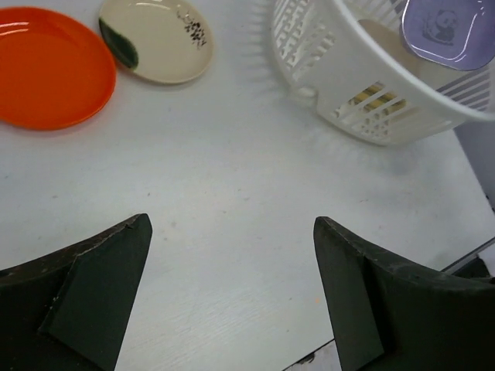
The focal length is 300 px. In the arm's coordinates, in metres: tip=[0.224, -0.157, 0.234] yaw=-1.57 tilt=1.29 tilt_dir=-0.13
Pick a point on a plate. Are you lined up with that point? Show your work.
Plate: pixel (160, 39)
Going straight down, the gripper lands at: (153, 268)
Error right in the image: about -0.029 m, ignoring height (the point only appears right of the landing spot because of the viewpoint)
Error up in the image: about 0.303 m
Image right, in the arm's axes = (cos(yaw), sin(yaw)) = (cos(-1.57), sin(-1.57)) = (0.001, -1.000)
Image up, in the arm's axes = (-sin(yaw), cos(yaw)) = (1.000, 0.001)
Move = error right * image right + error up * image up = -0.029 * (0.001, -1.000) + 0.303 * (1.000, 0.001) = (0.303, 0.029) m
New position = tip + move = (0.224, -0.157) + (0.303, 0.029) = (0.527, -0.128) m
Distance to move = sqrt(0.303^2 + 0.029^2) = 0.304 m
Lined up (within 0.02 m)? 0.304 >= 0.02, so no
